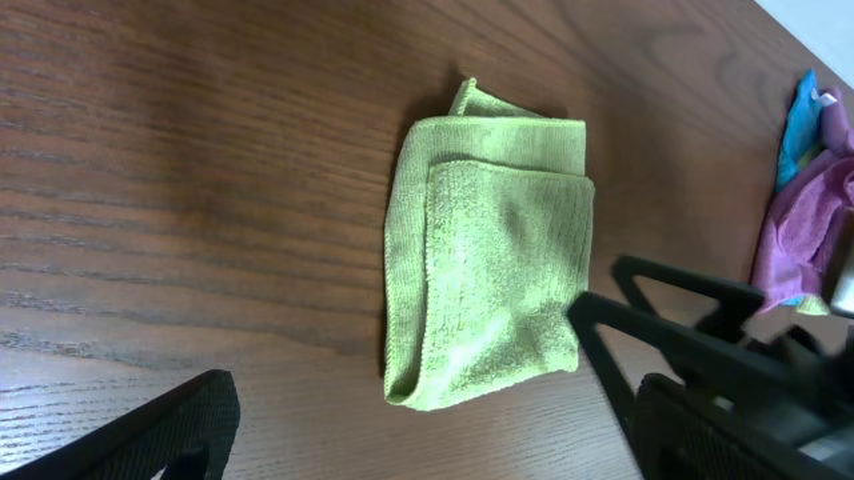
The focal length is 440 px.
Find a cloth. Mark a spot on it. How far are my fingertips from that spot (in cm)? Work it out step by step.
Where the fingertips would meet: pixel (426, 393), depth: about 9.5 cm
Cloth: pixel (490, 215), depth: about 26.3 cm
Ahead = object depth - fingertip depth = 26.3 - 9.5 = 16.8 cm
Right of the fingertips: about 3.7 cm
Down from the fingertips: about -4.9 cm
Distance = sqrt(ahead^2 + right^2 + down^2) = sqrt(16.8^2 + 3.7^2 + (-4.9)^2) = 17.9 cm
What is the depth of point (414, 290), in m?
0.24
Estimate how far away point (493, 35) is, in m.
0.27
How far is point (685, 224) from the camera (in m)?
0.42
